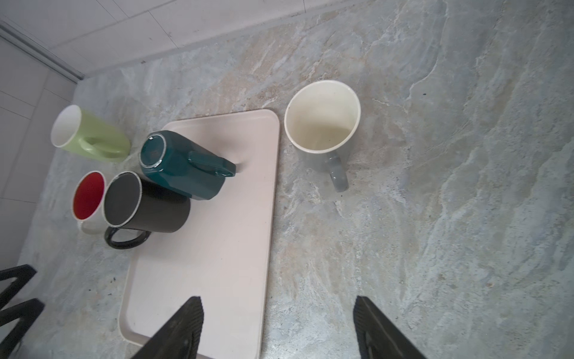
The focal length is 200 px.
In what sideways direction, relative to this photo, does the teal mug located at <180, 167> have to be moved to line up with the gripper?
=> right
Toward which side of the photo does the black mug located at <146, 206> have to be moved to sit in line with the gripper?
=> right
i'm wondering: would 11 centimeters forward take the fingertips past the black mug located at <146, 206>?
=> no
